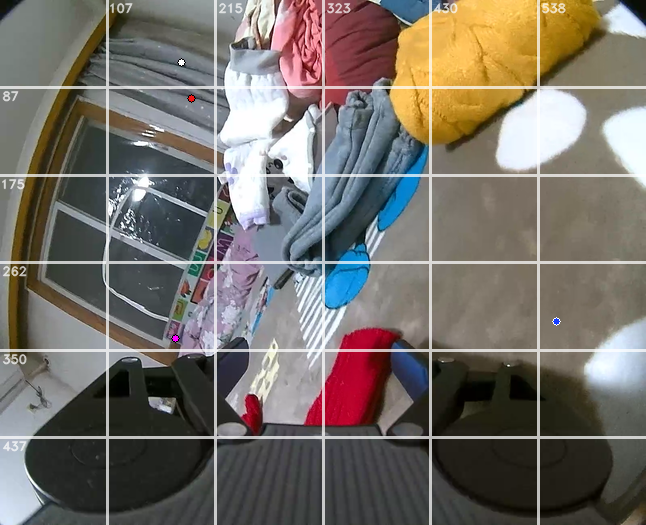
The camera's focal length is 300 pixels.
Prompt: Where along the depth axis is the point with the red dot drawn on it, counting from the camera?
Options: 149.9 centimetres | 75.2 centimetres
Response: 149.9 centimetres

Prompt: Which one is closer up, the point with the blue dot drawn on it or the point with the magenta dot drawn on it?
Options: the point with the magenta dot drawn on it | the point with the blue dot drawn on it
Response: the point with the blue dot drawn on it

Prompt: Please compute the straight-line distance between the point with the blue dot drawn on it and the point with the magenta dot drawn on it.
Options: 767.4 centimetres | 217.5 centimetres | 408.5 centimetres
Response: 217.5 centimetres

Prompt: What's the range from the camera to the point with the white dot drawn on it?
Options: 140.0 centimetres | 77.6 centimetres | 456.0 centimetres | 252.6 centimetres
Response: 140.0 centimetres

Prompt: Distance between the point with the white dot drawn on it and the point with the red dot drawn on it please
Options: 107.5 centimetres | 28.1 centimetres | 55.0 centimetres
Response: 28.1 centimetres

